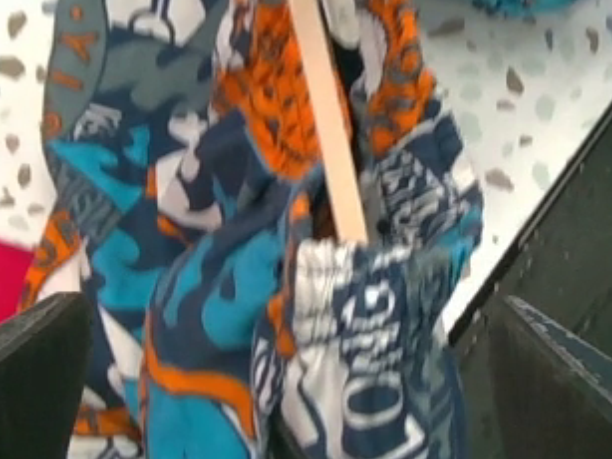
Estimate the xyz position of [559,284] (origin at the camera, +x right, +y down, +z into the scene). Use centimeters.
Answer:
(16.4, 3.5, 50.2)

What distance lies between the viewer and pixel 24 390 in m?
0.12

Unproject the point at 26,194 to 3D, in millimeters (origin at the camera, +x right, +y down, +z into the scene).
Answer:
(-171, -22, 480)

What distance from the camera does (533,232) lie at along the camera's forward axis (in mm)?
512

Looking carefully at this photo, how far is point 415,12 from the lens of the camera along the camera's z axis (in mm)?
542

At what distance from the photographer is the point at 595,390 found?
9.3cm

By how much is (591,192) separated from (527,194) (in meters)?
0.04

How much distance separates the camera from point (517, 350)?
0.404 ft

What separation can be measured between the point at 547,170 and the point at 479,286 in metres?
0.10

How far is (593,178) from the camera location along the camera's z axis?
52.3 centimetres

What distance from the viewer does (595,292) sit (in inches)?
19.78

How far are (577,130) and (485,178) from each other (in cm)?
7.9

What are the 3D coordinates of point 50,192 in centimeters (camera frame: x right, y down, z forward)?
(-15.6, -2.3, 48.1)

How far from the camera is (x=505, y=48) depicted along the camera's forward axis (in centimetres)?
54.3

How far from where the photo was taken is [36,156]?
48.6 cm
